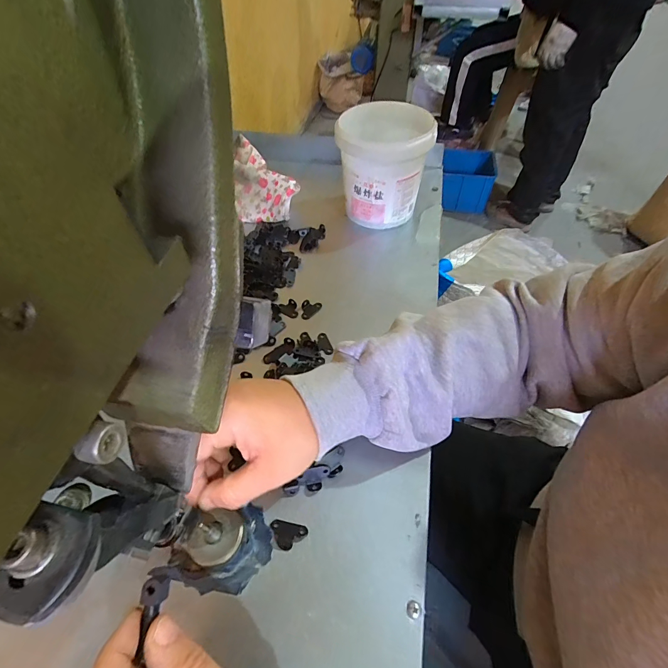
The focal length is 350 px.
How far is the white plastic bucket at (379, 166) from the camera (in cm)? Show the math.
Edge pixels: (385, 101), (385, 229)
True span ≈ 17.9 cm
Apparent span = 229 - 101 = 128 px
Distance from the camera = focal length * true span / apparent span = 350 * 17.9 / 128 = 48.9 cm
